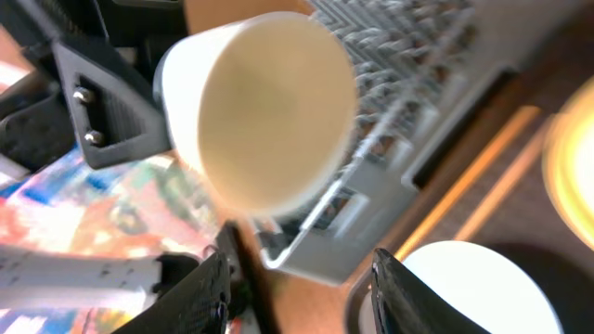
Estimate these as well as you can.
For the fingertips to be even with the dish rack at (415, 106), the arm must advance 0.207 meters.
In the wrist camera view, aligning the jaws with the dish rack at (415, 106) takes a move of 0.112 meters right and 0.005 meters up.
